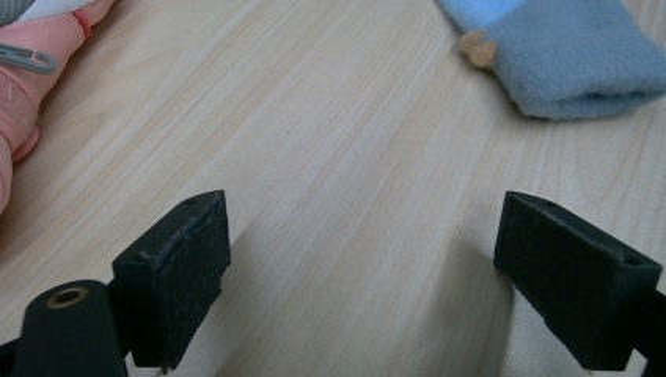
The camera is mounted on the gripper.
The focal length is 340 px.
<question>Which has the larger distance to the camera, the spot at (278, 319) or the spot at (415, 129)?</question>
<answer>The spot at (415, 129)</answer>
<question>Need depth of the spot at (542, 272) from the camera. (in cm)</question>
<answer>7.6cm</answer>
<question>What's the depth to the spot at (421, 32), in cm?</question>
<answer>15.2cm</answer>
<question>Which of the spot at (190, 204) and the spot at (413, 200) is at the front, depth-wise?</question>
<answer>The spot at (190, 204)</answer>
<question>Tell me if the spot at (112, 38) is nearer to the camera than 30cm. Write 1 for yes and 0 for no.</question>
<answer>1</answer>
<question>Please determine how far apart the spot at (190, 204) and the spot at (415, 129) are. (in cm)</question>
<answer>8.3cm</answer>
